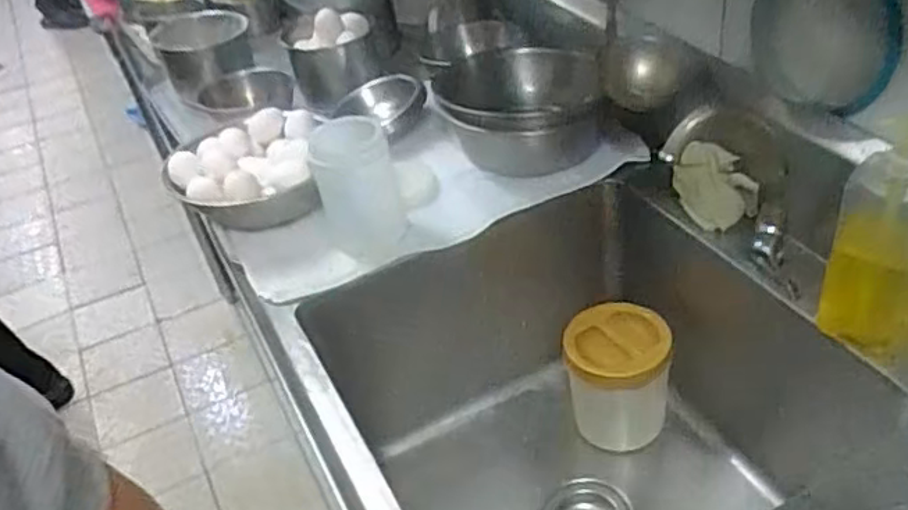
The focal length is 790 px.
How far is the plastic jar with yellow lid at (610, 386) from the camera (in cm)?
108.2
